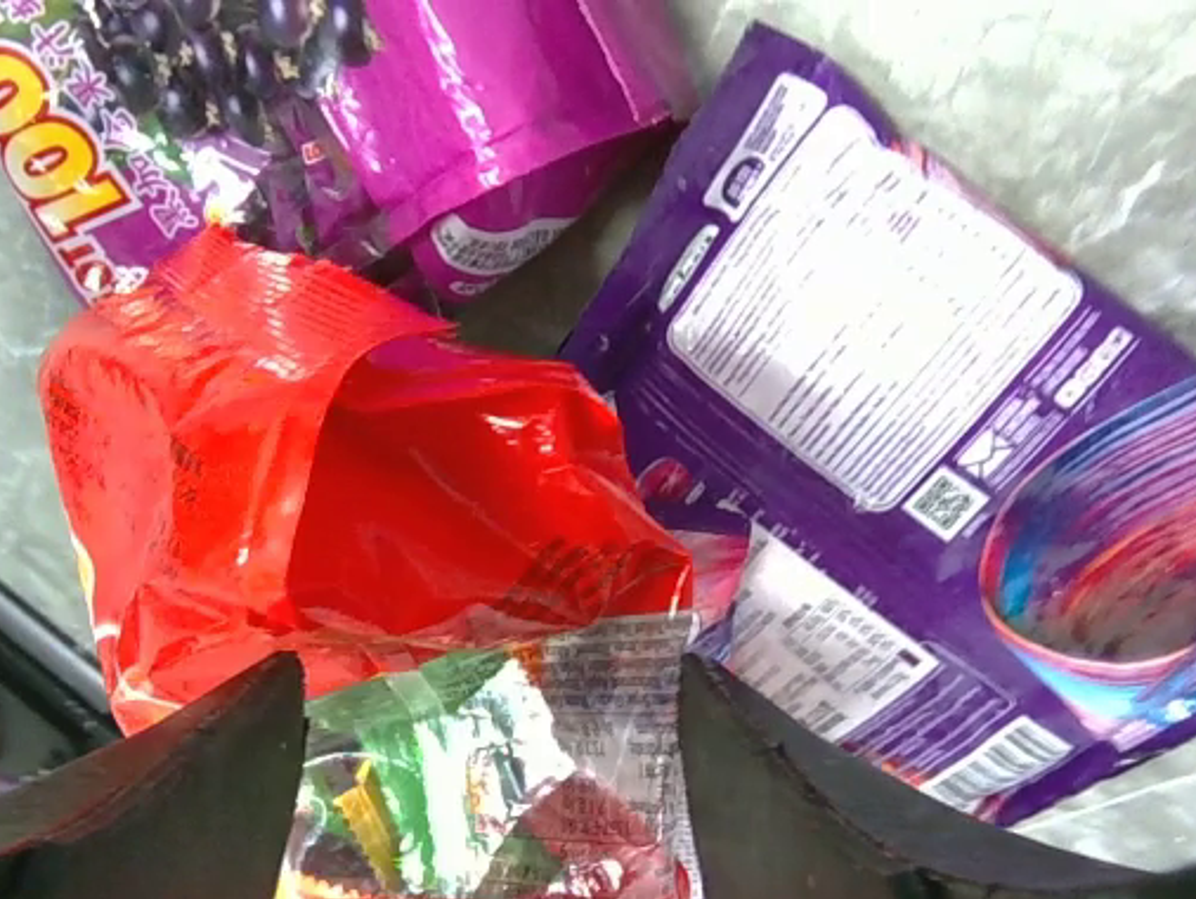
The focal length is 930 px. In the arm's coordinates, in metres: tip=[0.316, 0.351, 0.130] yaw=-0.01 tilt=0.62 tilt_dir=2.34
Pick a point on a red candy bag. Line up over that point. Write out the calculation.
Red candy bag: pixel (379, 497)
Where the gripper would land: (509, 656)
Gap right in the picture: about -0.022 m
Gap up in the picture: about 0.026 m
Picture right, in the arm's axes = (cos(yaw), sin(yaw)) = (cos(-0.01), sin(-0.01)) = (1.000, -0.010)
Picture up, in the arm's axes = (-sin(yaw), cos(yaw)) = (0.010, 1.000)
Move = gap right * picture right + gap up * picture up = -0.022 * (1.000, -0.010) + 0.026 * (0.010, 1.000) = (-0.022, 0.026) m
Goal = tip + move = (0.316, 0.351) + (-0.022, 0.026) = (0.294, 0.377) m
Distance to move = sqrt((-0.022)^2 + 0.026^2) = 0.034 m
Lined up already (within 0.02 m)? 0.034 >= 0.02, so no
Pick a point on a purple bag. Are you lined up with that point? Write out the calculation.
Purple bag: pixel (417, 143)
Where the gripper would land: (509, 656)
Gap right in the picture: about -0.044 m
Gap up in the picture: about 0.078 m
Picture right, in the arm's axes = (cos(yaw), sin(yaw)) = (cos(-0.01), sin(-0.01)) = (1.000, -0.010)
Picture up, in the arm's axes = (-sin(yaw), cos(yaw)) = (0.010, 1.000)
Move = gap right * picture right + gap up * picture up = -0.044 * (1.000, -0.010) + 0.078 * (0.010, 1.000) = (-0.043, 0.078) m
Goal = tip + move = (0.316, 0.351) + (-0.043, 0.078) = (0.273, 0.429) m
Distance to move = sqrt((-0.043)^2 + 0.078^2) = 0.089 m
Lined up (within 0.02 m)? 0.089 >= 0.02, so no
